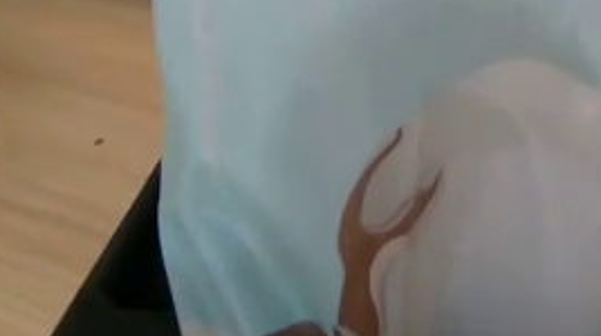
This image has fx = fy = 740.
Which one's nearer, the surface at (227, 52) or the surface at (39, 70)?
The surface at (227, 52).

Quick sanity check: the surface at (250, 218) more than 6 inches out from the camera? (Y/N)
N.

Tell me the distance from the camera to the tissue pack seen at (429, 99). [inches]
2.7 inches.

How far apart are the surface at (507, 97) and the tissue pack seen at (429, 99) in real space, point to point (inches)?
0.3 inches.

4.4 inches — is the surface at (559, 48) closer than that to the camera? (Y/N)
Y.

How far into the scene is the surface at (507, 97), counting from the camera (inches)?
2.7 inches.

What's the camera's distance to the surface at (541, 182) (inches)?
2.7 inches.

